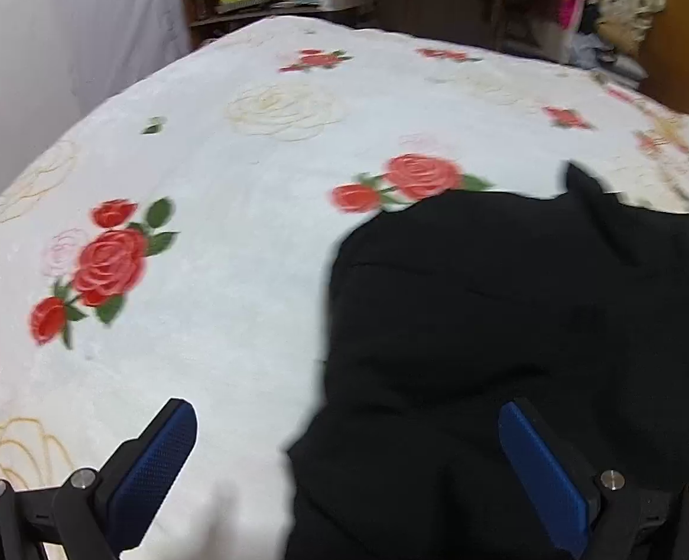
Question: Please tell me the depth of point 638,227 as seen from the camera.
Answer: 27.1 cm.

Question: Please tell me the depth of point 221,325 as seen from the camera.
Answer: 26.1 cm.

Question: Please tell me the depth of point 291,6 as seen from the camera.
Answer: 122.5 cm.

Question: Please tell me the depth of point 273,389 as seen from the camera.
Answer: 23.0 cm.

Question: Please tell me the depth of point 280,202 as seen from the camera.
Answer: 35.3 cm.

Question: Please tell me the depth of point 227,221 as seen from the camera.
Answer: 33.3 cm.

